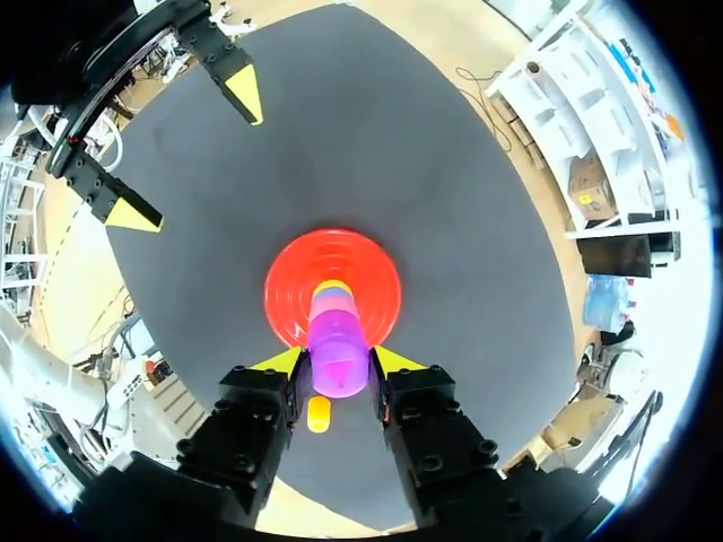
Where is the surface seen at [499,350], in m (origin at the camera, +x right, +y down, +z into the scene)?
(0.263, 0.150, 0.331)

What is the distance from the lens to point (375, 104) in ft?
0.989

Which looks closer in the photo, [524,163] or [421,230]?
[421,230]

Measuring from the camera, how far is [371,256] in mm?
285

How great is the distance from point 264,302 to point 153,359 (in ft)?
2.933

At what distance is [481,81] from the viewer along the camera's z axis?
106.9cm

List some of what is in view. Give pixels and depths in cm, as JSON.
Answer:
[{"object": "purple cylinder", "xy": [337, 351], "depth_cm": 9.3}]

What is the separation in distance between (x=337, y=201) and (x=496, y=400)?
456 mm

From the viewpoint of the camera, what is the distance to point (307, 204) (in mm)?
301

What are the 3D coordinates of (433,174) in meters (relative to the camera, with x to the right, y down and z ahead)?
(0.123, -0.129, 0.311)

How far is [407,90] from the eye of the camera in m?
0.304

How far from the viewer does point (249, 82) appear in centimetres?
9.7

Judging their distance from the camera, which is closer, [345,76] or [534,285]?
[345,76]

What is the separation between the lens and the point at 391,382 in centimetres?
7.7

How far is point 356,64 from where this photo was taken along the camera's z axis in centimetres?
29.6

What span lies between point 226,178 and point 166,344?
0.279m

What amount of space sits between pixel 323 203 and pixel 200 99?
0.302 meters

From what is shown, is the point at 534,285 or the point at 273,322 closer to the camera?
the point at 273,322
